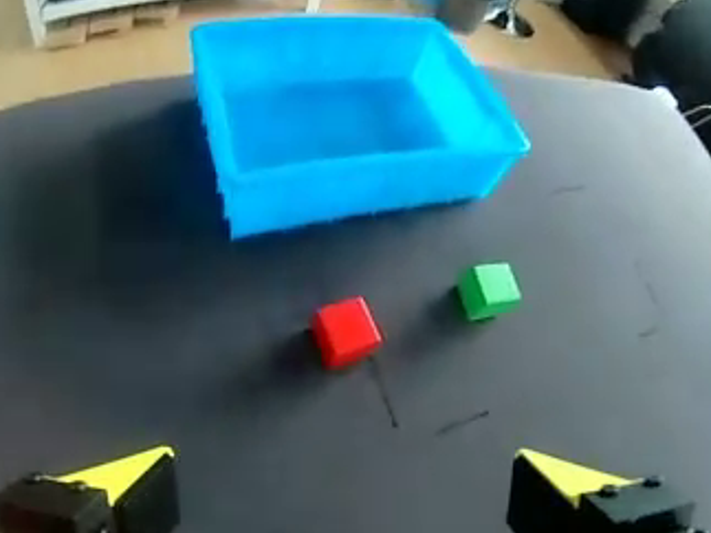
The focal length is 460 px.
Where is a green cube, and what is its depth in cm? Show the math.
Pixel: (489, 289)
Edge pixels: (460, 299), (517, 280)
Size in the image = sqrt((517 - 460)^2 + (299 - 280)^2) = 60 px
Physical size: about 4.3 cm
Distance from the camera = focal length * physical size / size in the image = 460 * 4.3 / 60 = 33.0 cm
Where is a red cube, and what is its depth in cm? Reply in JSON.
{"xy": [344, 331], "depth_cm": 26.5}
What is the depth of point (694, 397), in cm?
34.0
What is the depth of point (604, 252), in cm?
38.9
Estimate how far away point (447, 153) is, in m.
0.293
